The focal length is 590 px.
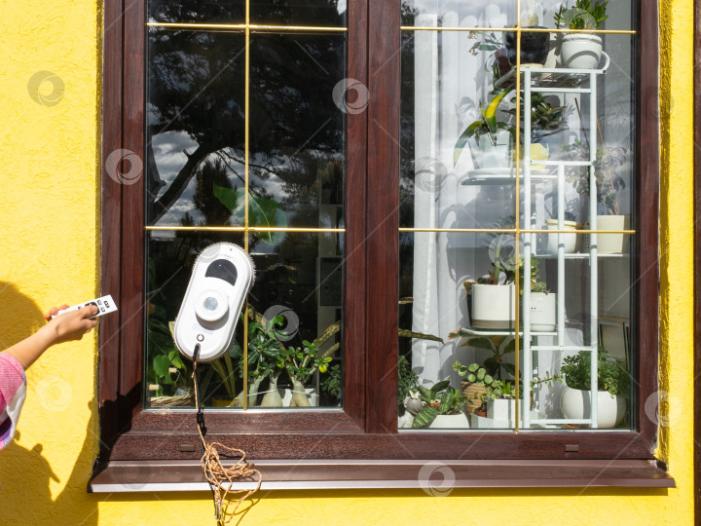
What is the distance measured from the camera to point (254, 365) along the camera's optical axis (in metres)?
2.05

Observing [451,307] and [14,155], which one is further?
[451,307]

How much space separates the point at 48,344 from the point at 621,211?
190cm

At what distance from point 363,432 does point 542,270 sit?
2.84 feet

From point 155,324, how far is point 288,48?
1.06 m

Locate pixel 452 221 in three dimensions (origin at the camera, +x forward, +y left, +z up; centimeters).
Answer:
(216, -37, 15)

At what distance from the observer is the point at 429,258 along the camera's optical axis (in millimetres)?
2135

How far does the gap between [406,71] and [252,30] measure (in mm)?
555

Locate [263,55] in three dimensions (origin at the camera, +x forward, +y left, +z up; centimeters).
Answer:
(206, 30, 72)

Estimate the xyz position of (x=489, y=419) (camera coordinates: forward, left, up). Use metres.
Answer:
(2.12, -0.49, -0.56)

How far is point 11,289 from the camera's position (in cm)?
182

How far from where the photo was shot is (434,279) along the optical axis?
2.14 metres

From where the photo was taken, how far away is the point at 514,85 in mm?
2154

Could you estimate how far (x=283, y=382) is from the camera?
6.76ft

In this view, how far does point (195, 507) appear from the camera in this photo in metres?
1.88

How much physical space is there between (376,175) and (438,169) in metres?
0.27

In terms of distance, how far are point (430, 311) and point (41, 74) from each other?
59.5 inches

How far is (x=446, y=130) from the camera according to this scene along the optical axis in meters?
2.16

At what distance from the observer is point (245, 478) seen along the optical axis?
189 centimetres

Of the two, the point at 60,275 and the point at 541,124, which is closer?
the point at 60,275
